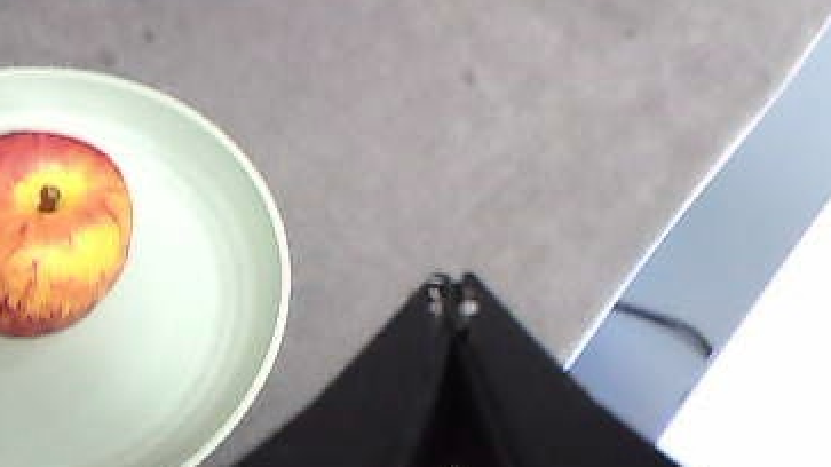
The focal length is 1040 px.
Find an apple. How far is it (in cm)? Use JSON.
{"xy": [30, 214], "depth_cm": 37.2}
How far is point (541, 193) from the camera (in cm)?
52.5
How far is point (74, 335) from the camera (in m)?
0.41
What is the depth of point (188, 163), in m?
0.46
